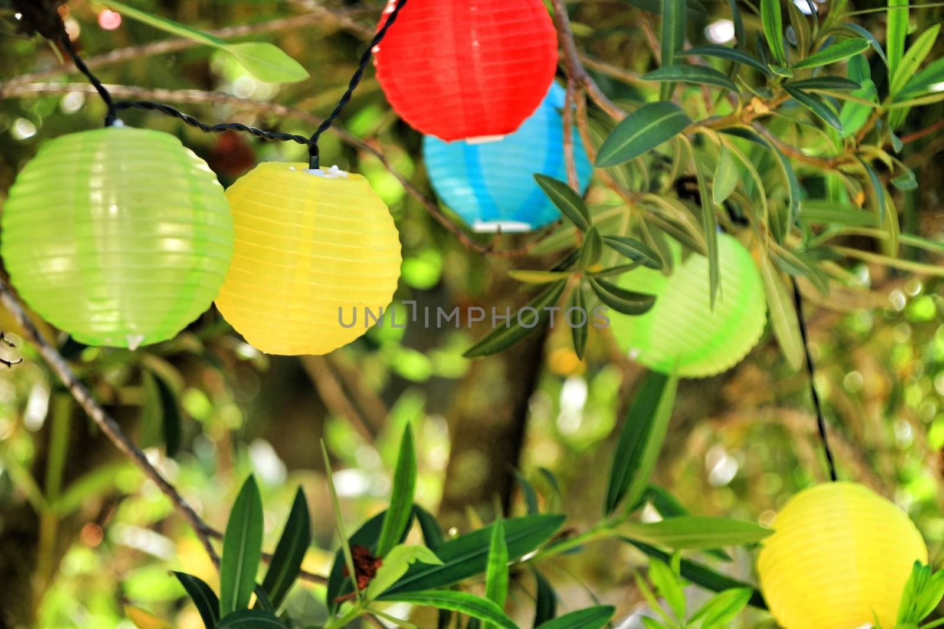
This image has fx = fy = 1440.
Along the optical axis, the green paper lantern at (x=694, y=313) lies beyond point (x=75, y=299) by 15 cm.
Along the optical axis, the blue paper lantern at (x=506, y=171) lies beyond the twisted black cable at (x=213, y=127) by 12 cm.
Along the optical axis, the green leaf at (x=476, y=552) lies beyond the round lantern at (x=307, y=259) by 10 cm.
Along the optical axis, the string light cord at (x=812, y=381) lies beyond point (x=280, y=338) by 14 cm.
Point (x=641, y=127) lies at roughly 60 cm from the camera.
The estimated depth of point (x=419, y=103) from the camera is 63 cm.
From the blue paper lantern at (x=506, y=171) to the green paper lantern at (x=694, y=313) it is 11 cm.
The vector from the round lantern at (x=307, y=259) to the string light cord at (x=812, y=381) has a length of 28 cm.
